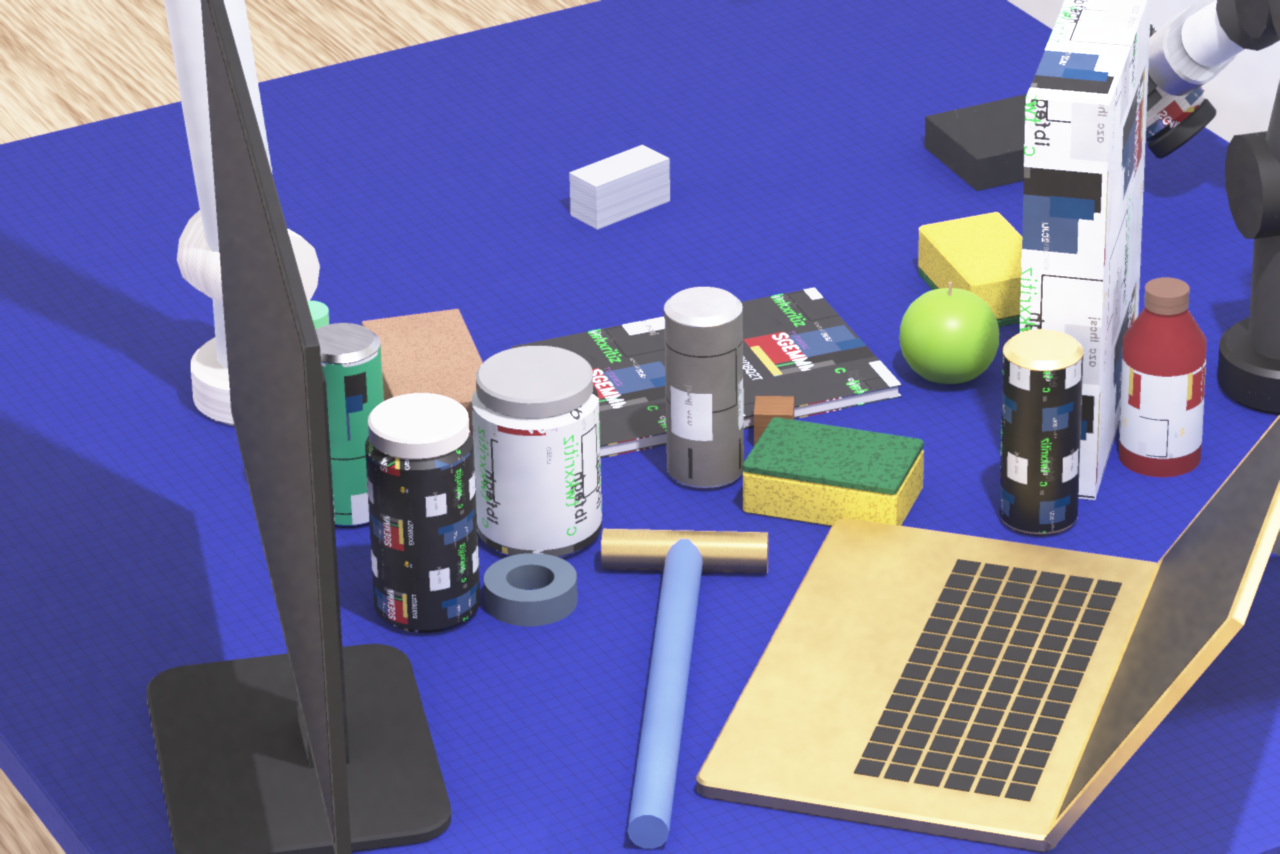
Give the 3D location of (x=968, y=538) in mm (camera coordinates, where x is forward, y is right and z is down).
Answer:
(2953, 220, 75)

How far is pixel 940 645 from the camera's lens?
2836mm

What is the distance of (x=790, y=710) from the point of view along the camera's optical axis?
9.102ft

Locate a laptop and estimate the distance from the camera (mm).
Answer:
[986,670], 2809 mm

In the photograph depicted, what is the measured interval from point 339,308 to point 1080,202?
25.11 inches

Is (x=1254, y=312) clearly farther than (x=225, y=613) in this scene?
Yes

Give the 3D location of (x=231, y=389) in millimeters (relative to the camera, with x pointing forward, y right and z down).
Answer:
(2902, -268, -25)

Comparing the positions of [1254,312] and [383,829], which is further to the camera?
[1254,312]

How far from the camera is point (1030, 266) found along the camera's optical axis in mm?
2941

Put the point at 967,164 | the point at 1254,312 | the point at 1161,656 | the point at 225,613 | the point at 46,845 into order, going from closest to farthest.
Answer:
the point at 1161,656, the point at 225,613, the point at 1254,312, the point at 967,164, the point at 46,845

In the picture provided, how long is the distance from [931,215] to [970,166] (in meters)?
0.061

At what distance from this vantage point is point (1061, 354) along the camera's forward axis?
9.578 feet

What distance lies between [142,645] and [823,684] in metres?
0.448

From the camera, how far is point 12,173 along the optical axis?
11.460 ft

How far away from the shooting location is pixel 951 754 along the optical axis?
2728 millimetres

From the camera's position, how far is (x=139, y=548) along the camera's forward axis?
2.986 m

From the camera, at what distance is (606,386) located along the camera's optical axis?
3150mm

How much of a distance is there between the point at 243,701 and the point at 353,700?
70 mm
